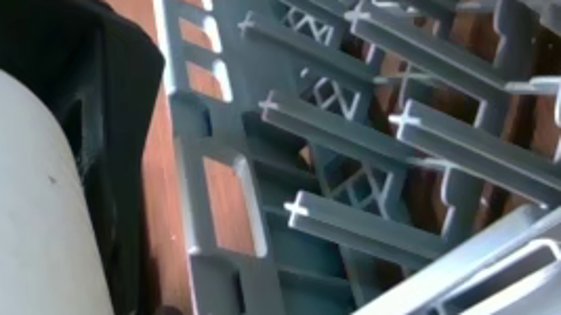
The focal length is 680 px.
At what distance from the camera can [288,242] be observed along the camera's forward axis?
12.79 inches

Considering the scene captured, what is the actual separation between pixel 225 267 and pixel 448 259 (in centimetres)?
12.0

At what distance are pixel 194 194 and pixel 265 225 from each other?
37 millimetres

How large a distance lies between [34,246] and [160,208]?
1.455ft

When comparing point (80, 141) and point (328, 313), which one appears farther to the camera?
point (328, 313)

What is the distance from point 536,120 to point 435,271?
12.5 cm

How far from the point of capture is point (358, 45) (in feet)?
1.301

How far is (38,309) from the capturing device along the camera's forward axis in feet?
0.228

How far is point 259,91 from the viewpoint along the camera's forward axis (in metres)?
0.378

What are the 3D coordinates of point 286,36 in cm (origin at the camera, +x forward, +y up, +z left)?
(34.9, 6.1, -0.2)

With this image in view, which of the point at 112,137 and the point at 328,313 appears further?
the point at 328,313

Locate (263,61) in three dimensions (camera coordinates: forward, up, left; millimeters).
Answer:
(394, 54, 11)

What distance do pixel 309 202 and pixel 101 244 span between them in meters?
0.144

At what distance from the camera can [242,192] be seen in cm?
33.3

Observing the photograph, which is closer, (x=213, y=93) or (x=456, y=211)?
(x=456, y=211)

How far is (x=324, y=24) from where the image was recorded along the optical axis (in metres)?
0.399

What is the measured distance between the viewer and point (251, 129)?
0.362 meters

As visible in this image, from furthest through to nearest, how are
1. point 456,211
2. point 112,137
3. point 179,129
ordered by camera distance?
point 179,129 > point 456,211 > point 112,137

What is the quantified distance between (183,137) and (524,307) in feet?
0.546

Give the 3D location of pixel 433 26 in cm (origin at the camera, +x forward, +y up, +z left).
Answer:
(34.0, 6.2, -6.9)

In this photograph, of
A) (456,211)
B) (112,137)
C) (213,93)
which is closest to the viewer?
(112,137)

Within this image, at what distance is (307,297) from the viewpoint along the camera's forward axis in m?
0.312

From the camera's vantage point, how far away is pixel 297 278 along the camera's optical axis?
0.313 meters
